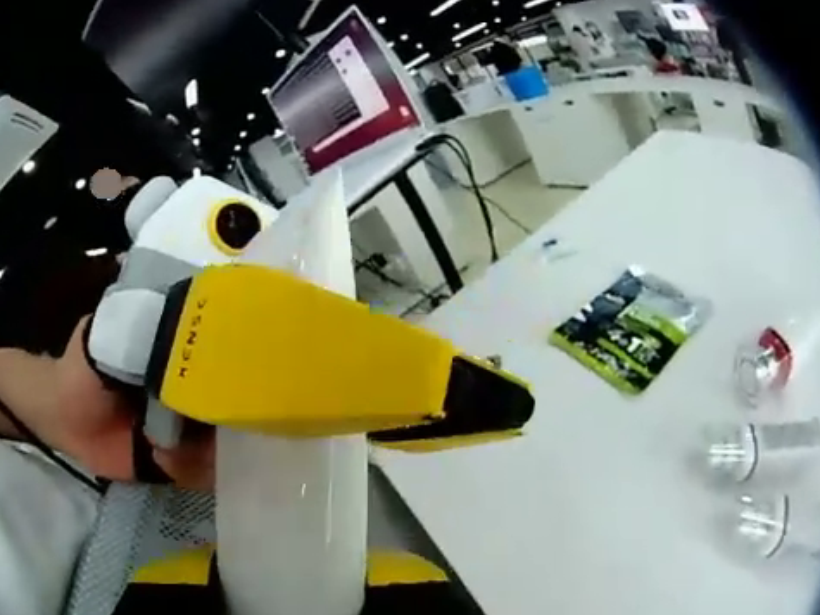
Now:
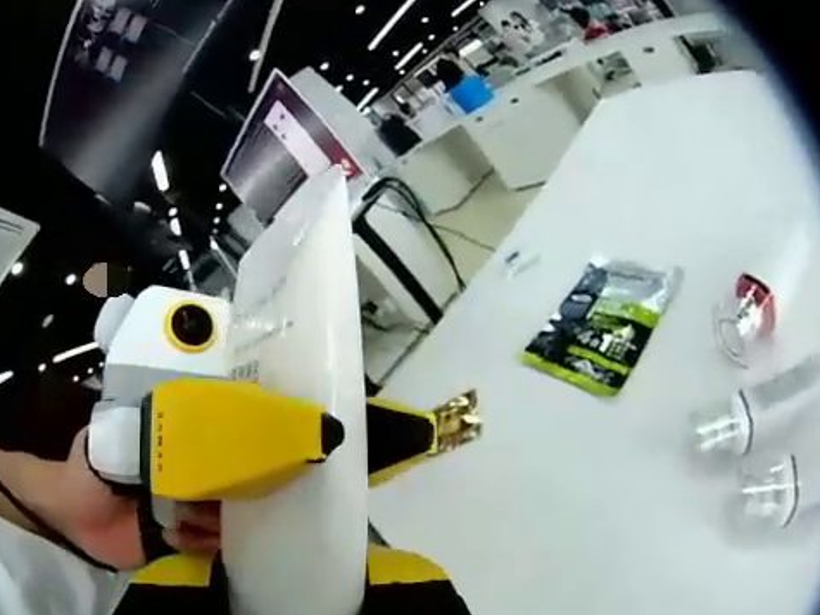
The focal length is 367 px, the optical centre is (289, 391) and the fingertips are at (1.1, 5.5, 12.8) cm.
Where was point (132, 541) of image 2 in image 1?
[122, 458]
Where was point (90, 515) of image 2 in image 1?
[78, 421]
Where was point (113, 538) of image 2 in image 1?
[101, 449]
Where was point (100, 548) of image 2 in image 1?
[86, 459]
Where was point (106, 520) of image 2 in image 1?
[95, 428]
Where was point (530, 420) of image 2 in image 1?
[552, 398]
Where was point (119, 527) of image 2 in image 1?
[110, 439]
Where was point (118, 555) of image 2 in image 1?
[105, 469]
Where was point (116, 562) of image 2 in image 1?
[102, 477]
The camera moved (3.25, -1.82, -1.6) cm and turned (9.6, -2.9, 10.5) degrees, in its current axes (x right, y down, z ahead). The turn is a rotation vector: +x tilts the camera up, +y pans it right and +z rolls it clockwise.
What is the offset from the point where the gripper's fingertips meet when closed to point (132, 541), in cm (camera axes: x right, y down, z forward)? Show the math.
Same point in image 1: (122, 458)
Lens distortion: too large to triangulate
Depth ≈ 19.1 cm
Right of the camera ≈ -9.4 cm
Down from the camera ≈ 9.0 cm
Offset = (right, down, depth) − fingertips = (-9.4, 9.0, 19.1) − (1.1, 5.5, 12.8) = (-10.5, 3.5, 6.3) cm
Between the fingers? no
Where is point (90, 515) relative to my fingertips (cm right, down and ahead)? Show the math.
Same point in image 1: (78, 421)
Lens distortion: too large to triangulate
Depth ≈ 18.7 cm
Right of the camera ≈ -11.9 cm
Down from the camera ≈ 7.4 cm
Offset = (right, down, depth) − fingertips = (-11.9, 7.4, 18.7) − (1.1, 5.5, 12.8) = (-13.0, 1.9, 5.9) cm
Between the fingers? no
